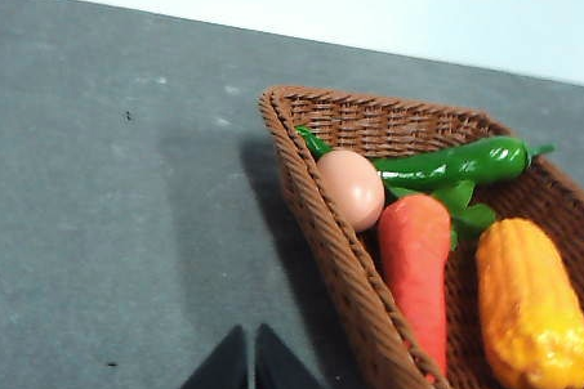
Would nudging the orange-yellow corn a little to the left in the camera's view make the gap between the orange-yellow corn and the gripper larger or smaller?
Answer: Smaller.
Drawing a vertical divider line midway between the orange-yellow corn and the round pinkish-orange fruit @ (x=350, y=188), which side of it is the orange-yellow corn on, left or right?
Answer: Right.
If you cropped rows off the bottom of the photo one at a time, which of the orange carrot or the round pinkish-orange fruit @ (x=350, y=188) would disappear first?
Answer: The orange carrot.
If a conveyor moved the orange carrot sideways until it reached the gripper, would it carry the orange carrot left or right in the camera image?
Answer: Left.
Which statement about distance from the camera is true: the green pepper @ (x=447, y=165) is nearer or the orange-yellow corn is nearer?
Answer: The orange-yellow corn is nearer.
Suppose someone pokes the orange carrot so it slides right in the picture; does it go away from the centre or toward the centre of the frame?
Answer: Away from the centre.
